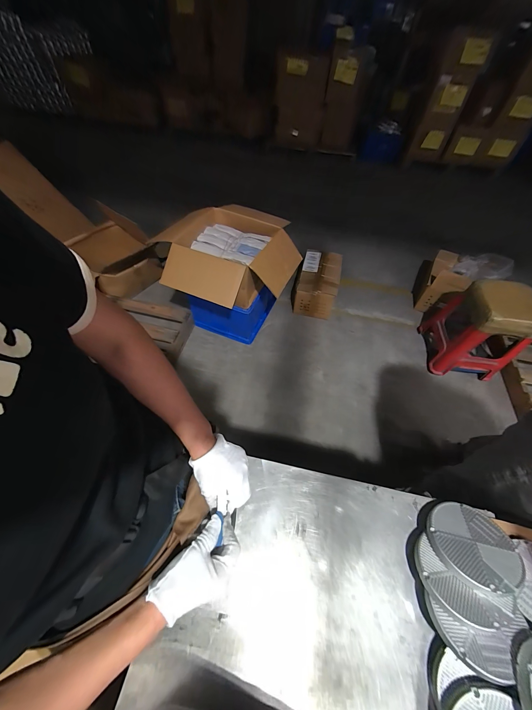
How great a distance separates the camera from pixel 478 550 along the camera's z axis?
18.12 inches

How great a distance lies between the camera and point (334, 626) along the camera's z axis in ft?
1.43

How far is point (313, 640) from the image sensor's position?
42.6 centimetres

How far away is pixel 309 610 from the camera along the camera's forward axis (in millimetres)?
447

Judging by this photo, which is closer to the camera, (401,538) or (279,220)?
(401,538)

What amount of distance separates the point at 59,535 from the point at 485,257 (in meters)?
2.61

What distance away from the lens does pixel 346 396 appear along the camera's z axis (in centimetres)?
154.5

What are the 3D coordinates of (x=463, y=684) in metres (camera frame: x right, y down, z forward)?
(0.290, 0.484, 0.385)

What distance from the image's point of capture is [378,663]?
0.42m

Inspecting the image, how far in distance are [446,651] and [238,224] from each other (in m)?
1.73

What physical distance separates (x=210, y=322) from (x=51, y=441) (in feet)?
4.89

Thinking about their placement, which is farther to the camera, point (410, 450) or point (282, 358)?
point (282, 358)

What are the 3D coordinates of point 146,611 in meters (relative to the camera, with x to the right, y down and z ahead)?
(-0.137, 0.293, 0.300)

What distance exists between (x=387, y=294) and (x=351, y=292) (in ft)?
0.90

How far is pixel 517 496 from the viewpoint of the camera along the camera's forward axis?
1.983 feet

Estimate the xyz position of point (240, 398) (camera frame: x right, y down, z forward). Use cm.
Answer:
(-14.6, 24.7, 150.9)

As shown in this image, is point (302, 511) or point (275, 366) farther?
point (275, 366)

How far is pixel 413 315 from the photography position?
1.90 meters

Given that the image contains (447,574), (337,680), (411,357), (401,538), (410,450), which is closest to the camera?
(337,680)

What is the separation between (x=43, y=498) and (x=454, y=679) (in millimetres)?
619

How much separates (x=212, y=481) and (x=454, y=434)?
142.2 cm

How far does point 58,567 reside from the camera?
0.24 metres

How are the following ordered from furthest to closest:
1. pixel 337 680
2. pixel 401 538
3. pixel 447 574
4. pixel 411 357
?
pixel 411 357 → pixel 401 538 → pixel 447 574 → pixel 337 680
